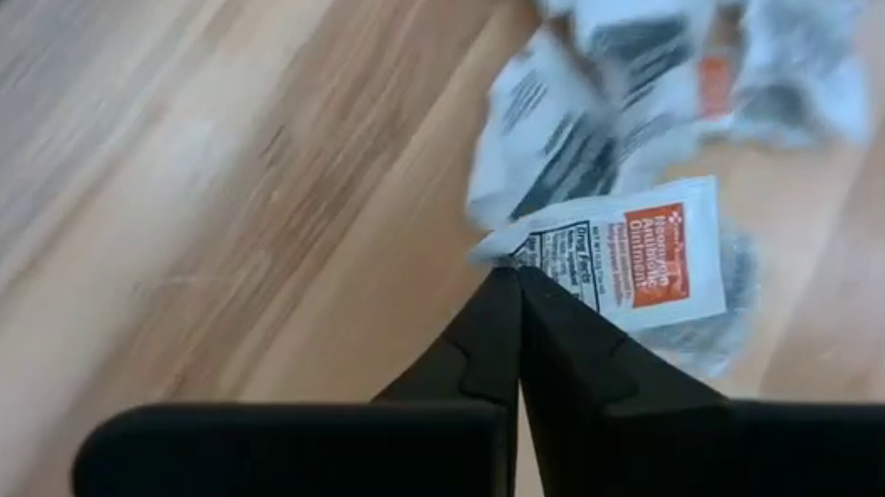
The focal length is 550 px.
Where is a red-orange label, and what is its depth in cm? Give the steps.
Pixel: (717, 76)
Opposite edges: (715, 57), (715, 118)
Apparent size = 118 − 57 = 61 px
Physical size ≈ 1.7 cm
Depth = focal length × physical size ÷ apparent size = 550 × 1.7 ÷ 61 = 15.3 cm
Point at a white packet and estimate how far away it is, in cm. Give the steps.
Pixel: (544, 148)
Opposite edges: (506, 66), (550, 202)
Apparent size = √((550 − 506)² + (202 − 66)²) = 143 px
Physical size ≈ 3.5 cm
Depth = focal length × physical size ÷ apparent size = 550 × 3.5 ÷ 143 = 13.5 cm
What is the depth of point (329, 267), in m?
0.121
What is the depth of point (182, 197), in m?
0.113
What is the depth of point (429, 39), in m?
0.131
